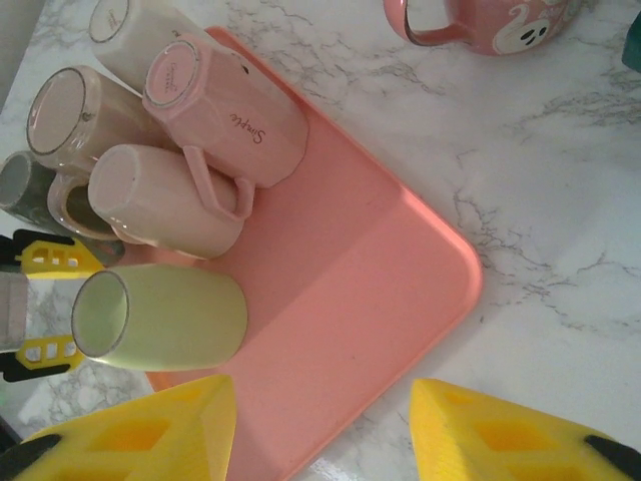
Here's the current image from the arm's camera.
From the camera, which is not to the left of the other, the handle at pixel (455, 32) or the pink mug at pixel (234, 124)? the handle
Using the usual image convention with the origin at the top-left corner, which has a greater row index: the pink mug at pixel (234, 124) or the handle at pixel (455, 32)? the pink mug
Between the handle at pixel (455, 32) and the pale mug at pixel (143, 192), which would min() with key set to pixel x return, the handle at pixel (455, 32) or the pale mug at pixel (143, 192)? the pale mug
Panning which way, left or right, would be a mistake if you want the pale mug at pixel (143, 192) centred in the shot? right
